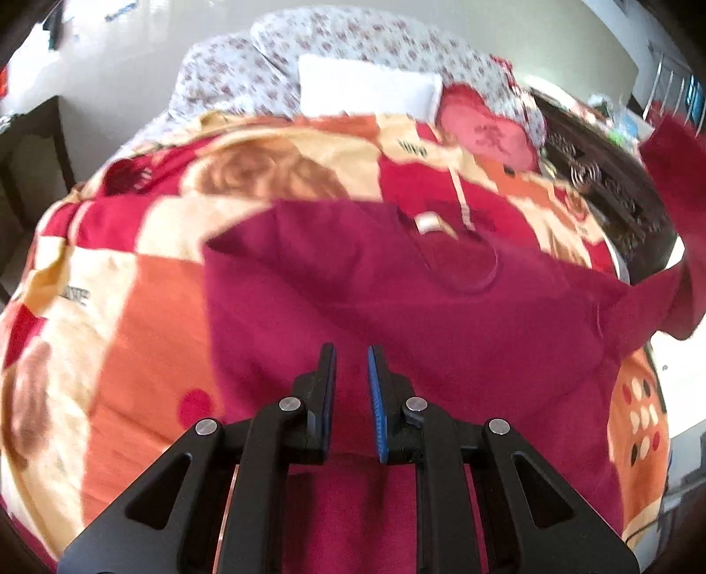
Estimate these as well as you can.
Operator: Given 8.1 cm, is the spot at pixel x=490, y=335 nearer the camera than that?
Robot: no
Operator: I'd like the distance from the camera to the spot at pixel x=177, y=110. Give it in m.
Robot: 0.589 m
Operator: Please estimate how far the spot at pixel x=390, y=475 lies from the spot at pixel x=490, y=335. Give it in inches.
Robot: 5.2 in
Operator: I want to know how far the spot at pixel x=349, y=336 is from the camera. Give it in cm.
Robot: 17.6 cm
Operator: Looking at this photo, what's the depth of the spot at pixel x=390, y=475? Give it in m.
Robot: 0.144 m
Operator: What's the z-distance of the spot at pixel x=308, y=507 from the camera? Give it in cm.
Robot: 12.2 cm
